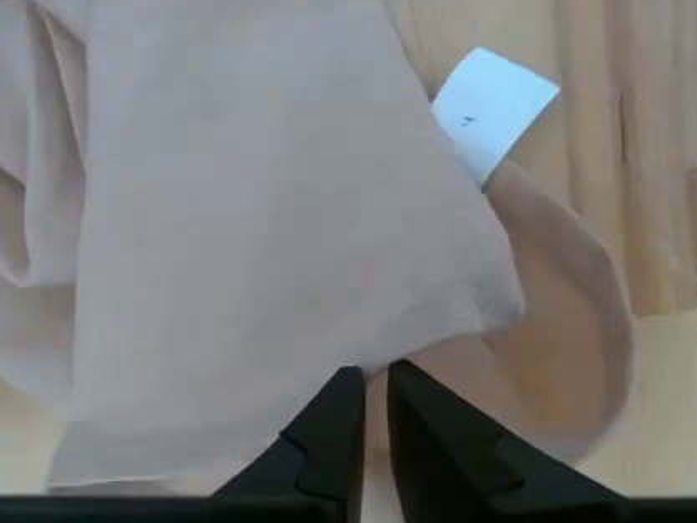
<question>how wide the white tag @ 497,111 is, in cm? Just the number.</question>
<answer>2.7</answer>
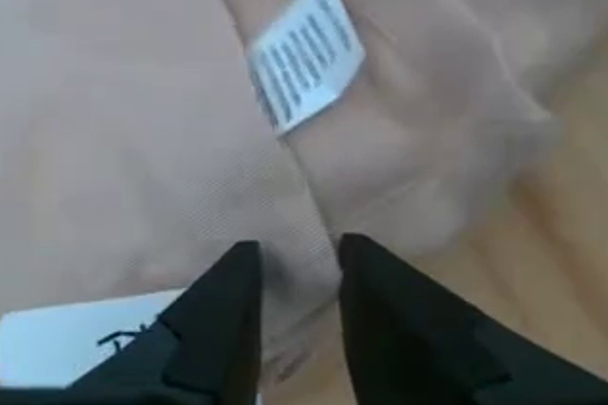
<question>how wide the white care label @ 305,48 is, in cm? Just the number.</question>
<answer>2.3</answer>
